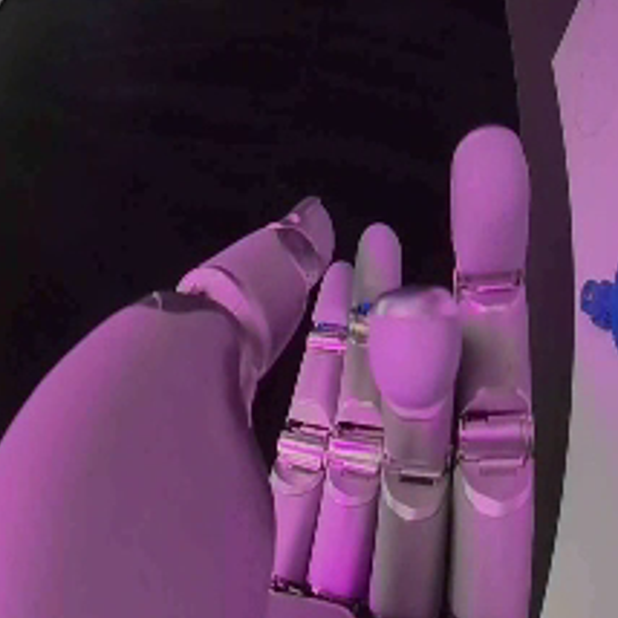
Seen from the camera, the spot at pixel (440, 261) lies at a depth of 24.3 in.
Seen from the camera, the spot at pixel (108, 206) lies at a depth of 26.3 in.
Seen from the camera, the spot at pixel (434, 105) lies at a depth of 28.5 in.
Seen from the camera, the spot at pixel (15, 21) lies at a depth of 37.9 in.
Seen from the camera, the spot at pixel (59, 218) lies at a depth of 26.3 in.
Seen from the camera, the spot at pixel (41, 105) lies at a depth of 31.1 in.
